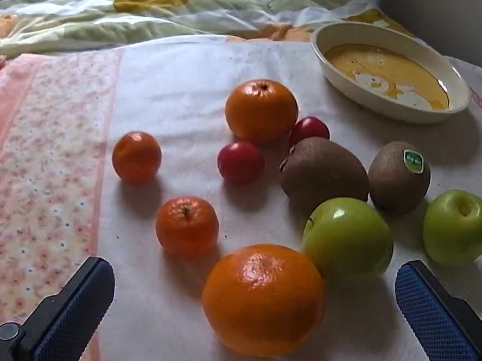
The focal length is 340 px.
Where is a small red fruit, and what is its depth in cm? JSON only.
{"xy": [241, 161], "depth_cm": 23.0}
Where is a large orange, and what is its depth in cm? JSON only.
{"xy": [262, 298], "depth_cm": 13.6}
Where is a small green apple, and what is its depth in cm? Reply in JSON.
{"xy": [346, 237], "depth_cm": 16.8}
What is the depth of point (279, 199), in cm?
23.7
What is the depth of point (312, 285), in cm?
14.6
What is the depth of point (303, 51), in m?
0.398
